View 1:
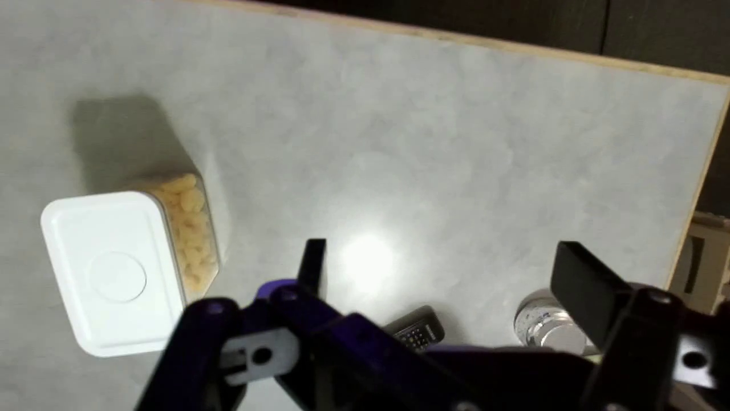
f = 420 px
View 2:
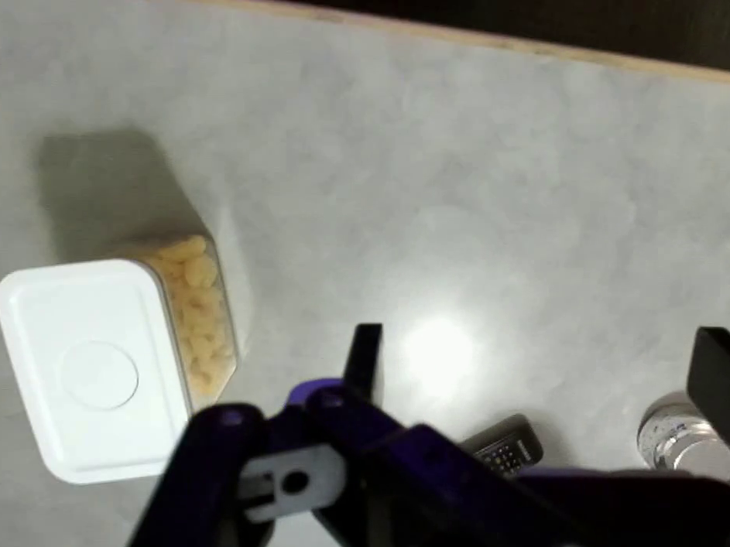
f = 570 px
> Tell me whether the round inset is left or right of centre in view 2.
left
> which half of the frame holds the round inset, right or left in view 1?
left
